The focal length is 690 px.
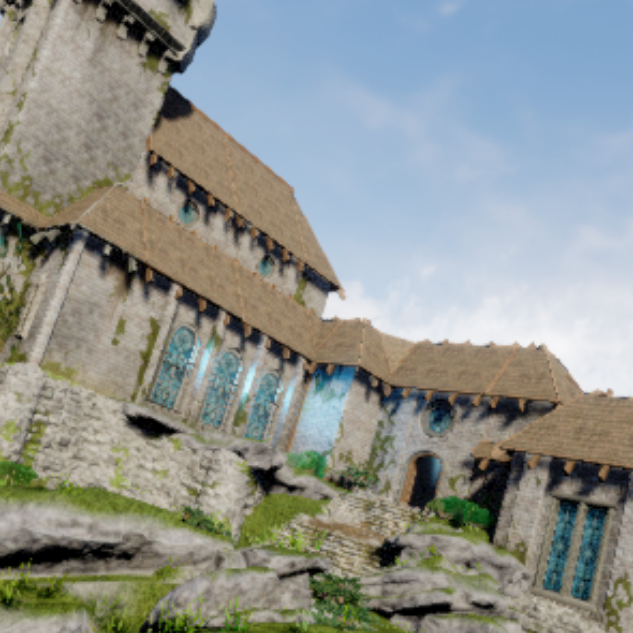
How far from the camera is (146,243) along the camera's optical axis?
29.1 metres

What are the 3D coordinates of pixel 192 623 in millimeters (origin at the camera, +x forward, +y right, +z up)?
(13047, -2512, -6157)

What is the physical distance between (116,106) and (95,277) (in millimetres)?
8965

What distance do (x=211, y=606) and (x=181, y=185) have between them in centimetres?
2456

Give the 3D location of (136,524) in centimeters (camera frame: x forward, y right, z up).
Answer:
(1537, -425, -490)

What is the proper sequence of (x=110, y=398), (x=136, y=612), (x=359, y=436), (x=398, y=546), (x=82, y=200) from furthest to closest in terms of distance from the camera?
(x=359, y=436) → (x=82, y=200) → (x=110, y=398) → (x=398, y=546) → (x=136, y=612)

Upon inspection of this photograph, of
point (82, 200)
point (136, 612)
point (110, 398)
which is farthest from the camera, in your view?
point (82, 200)

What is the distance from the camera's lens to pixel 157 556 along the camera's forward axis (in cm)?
1552

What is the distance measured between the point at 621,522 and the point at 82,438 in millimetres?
20021

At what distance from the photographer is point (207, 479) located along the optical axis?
25.5 m

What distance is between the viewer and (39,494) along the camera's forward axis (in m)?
15.2

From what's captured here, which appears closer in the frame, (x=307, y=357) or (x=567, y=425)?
(x=567, y=425)

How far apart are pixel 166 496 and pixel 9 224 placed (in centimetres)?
1277

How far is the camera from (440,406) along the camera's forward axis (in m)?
34.7

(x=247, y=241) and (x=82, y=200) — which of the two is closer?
(x=82, y=200)

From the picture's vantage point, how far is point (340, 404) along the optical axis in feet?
114

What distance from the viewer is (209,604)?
13213 millimetres

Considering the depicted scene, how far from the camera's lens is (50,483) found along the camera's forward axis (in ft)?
79.6

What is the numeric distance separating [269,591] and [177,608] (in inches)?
86.0

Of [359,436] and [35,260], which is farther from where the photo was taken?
[359,436]

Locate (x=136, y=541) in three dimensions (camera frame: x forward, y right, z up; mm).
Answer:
(15139, -4197, -5231)

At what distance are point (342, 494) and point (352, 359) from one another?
7.09 m

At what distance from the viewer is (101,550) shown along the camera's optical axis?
15.0 meters
